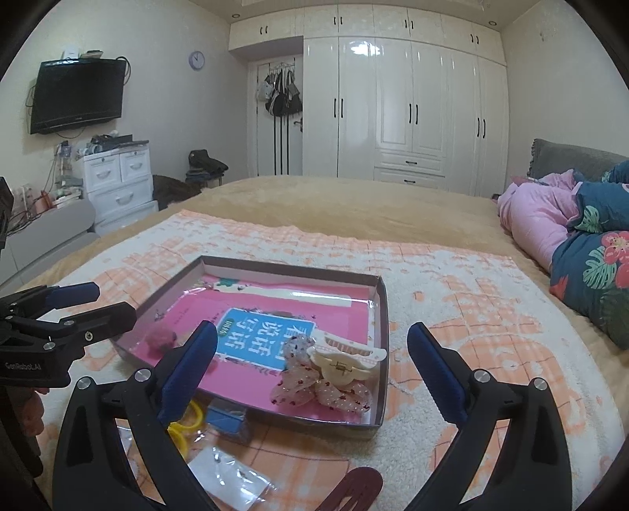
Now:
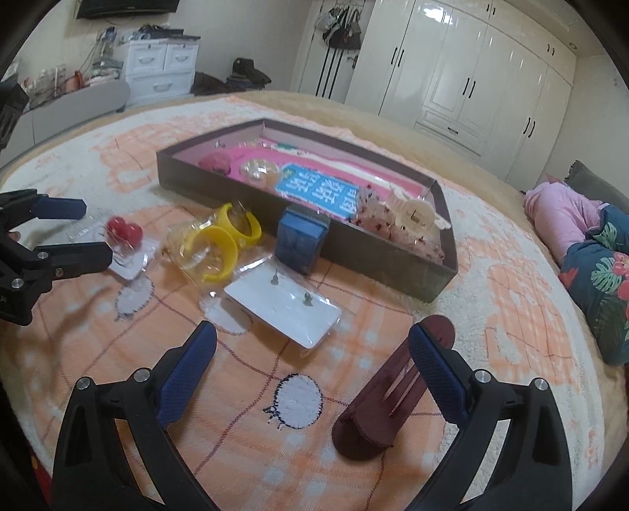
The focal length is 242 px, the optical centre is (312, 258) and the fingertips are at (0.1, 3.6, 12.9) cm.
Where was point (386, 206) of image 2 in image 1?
[311, 358]
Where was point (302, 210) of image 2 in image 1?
[221, 407]
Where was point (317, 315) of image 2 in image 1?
[249, 488]
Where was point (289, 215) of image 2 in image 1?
[211, 412]
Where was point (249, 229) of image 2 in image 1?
[193, 415]
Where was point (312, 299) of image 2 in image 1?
[245, 474]
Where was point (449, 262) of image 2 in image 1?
[376, 409]
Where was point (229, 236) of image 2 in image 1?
[175, 432]
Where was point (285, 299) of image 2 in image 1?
[224, 476]
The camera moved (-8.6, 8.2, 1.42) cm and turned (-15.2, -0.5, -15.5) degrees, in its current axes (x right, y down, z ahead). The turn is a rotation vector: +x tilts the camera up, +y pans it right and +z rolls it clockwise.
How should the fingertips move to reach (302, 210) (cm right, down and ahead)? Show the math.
Same point in image 1: (221, 407)
Lens distortion: too large to triangulate
Depth by eye ≈ 16.4 cm
Right of the camera = (x - centre x) × depth / focal length = (302 - 312) × 16.4 / 242 = -0.7 cm
Down from the camera = (y - centre y) × depth / focal length = (210 - 258) × 16.4 / 242 = -3.3 cm
Offset = (right, down, depth) - fingertips = (-0.7, -3.3, 16.4) - (0.1, 3.6, 12.9) = (-0.8, -6.9, 3.5) cm
Between the fingers? no
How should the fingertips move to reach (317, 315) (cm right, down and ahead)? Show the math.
Same point in image 1: (249, 488)
Lens distortion: too large to triangulate
Depth by eye ≈ 13.6 cm
Right of the camera = (x - centre x) × depth / focal length = (317 - 312) × 13.6 / 242 = 0.3 cm
Down from the camera = (y - centre y) × depth / focal length = (315 - 258) × 13.6 / 242 = 3.2 cm
Offset = (right, down, depth) - fingertips = (0.3, 3.2, 13.6) - (0.1, 3.6, 12.9) = (0.2, -0.4, 0.7) cm
Between the fingers? maybe
